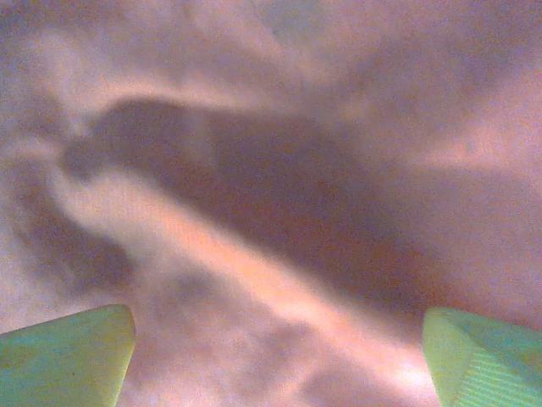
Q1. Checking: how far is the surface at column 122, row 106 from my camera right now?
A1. The range from the camera to the surface at column 122, row 106 is 10.9 centimetres.

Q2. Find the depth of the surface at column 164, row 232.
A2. The distance between the camera and the surface at column 164, row 232 comes out to 11.4 centimetres.

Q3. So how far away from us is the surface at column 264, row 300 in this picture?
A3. Looking through the camera, the surface at column 264, row 300 is about 11.8 centimetres away.

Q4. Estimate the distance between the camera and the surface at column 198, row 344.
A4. The camera sees the surface at column 198, row 344 at a depth of 12.0 centimetres.

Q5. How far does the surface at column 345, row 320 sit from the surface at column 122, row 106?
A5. The surface at column 122, row 106 and the surface at column 345, row 320 sit about 10.7 centimetres from each other.

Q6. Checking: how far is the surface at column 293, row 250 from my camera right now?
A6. The range from the camera to the surface at column 293, row 250 is 11.6 centimetres.

